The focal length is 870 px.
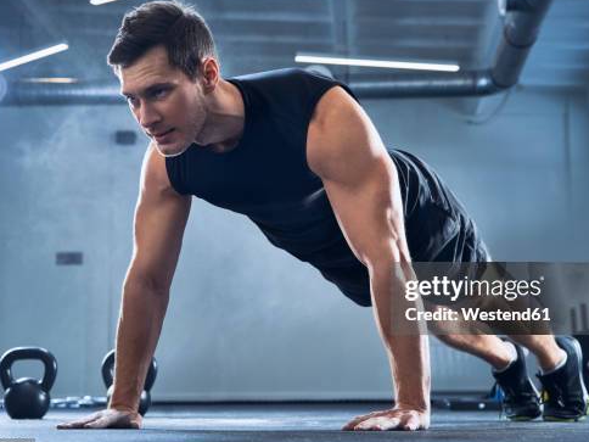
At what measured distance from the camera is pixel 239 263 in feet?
22.0

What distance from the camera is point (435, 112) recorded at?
7004mm

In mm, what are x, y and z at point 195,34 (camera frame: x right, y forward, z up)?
(-180, 1588, 338)

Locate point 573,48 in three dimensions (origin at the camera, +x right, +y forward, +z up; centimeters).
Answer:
(201, 621, 124)

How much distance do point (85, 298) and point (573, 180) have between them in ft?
12.8

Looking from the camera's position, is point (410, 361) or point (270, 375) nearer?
point (410, 361)

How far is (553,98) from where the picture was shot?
701 cm

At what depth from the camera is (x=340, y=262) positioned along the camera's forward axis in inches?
75.3

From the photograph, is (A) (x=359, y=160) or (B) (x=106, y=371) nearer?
(A) (x=359, y=160)

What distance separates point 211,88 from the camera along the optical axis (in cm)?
162

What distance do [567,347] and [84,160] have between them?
4995mm

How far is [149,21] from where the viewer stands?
156 cm

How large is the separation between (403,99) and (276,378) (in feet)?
7.59

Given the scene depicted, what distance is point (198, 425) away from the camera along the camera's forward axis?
2.24 metres

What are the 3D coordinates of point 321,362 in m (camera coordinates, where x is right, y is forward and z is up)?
(0.21, 6.67, -1.08)

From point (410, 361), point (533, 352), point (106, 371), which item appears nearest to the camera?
point (410, 361)

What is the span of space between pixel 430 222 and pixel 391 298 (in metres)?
0.47

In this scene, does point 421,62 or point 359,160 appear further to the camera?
point 421,62

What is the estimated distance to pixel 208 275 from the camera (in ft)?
22.0

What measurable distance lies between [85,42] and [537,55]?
3.27 m

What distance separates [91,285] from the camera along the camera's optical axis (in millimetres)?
6624

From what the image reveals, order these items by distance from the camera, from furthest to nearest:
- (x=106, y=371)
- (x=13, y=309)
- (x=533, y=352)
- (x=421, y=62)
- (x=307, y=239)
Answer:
1. (x=13, y=309)
2. (x=421, y=62)
3. (x=106, y=371)
4. (x=533, y=352)
5. (x=307, y=239)

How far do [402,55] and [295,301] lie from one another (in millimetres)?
2028
